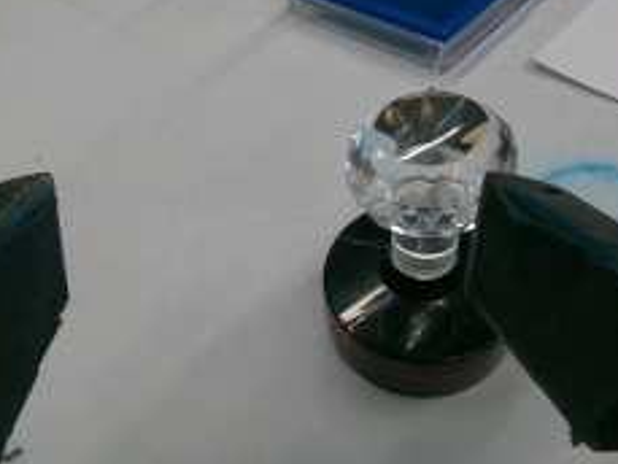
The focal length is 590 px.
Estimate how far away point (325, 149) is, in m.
0.221
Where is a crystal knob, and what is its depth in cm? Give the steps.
Location: (425, 147)
Edge pixels: (386, 226), (468, 99)
Size in the image = sqrt((468 - 386)^2 + (226 - 99)^2) = 151 px
True size: about 3.1 cm
Depth = focal length * true size / size in the image = 590 * 3.1 / 151 = 12.1 cm
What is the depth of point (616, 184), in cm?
18.5
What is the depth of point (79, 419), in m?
0.174
